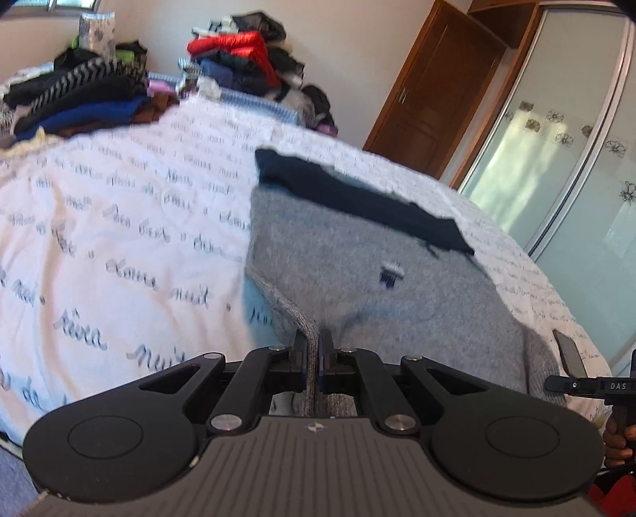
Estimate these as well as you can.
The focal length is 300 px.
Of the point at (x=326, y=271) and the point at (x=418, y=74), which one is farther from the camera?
Looks like the point at (x=418, y=74).
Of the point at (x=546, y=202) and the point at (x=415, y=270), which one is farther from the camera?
Looks like the point at (x=546, y=202).
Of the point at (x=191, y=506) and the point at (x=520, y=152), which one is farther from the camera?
Looks like the point at (x=520, y=152).
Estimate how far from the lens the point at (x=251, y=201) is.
I'd say 36.3 cm.
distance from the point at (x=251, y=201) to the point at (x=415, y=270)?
Looks like 23.6 cm.
